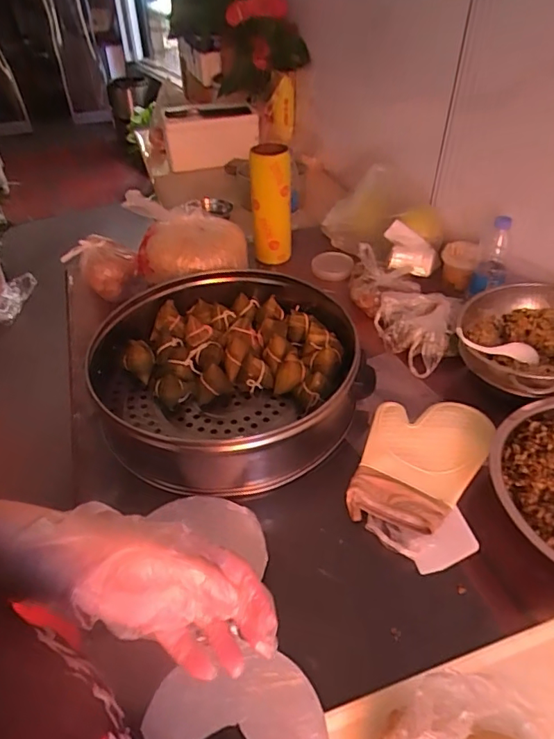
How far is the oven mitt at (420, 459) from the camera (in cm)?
80.3
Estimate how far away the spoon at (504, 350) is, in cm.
87.7
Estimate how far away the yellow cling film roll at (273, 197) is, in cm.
124.7
